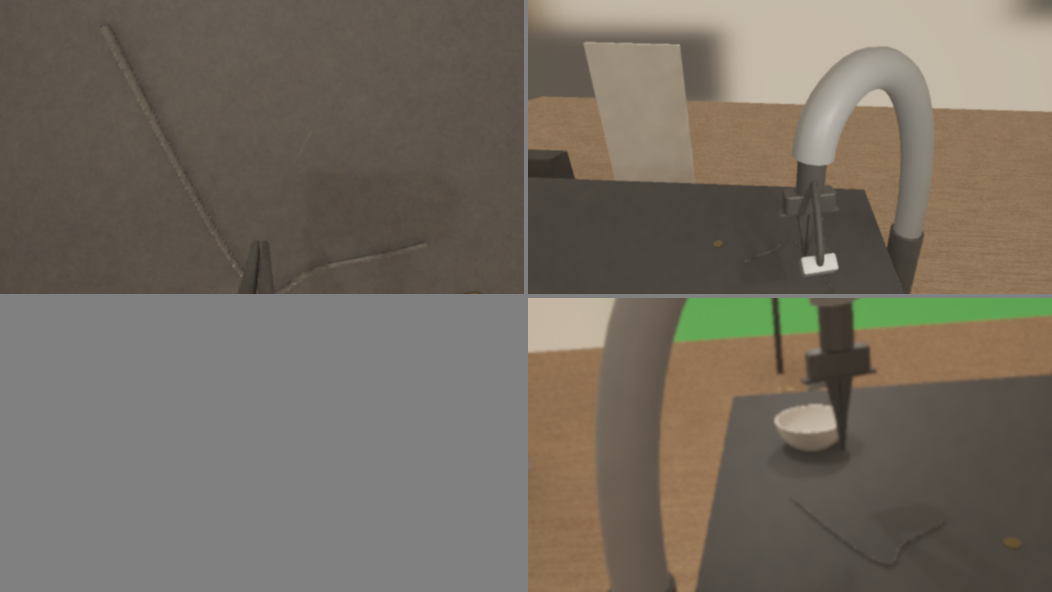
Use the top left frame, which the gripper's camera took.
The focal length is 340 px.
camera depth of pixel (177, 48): 18cm.
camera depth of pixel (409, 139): 20cm.
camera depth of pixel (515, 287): 29cm.
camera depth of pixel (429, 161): 21cm.
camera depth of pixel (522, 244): 25cm.
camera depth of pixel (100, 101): 20cm.
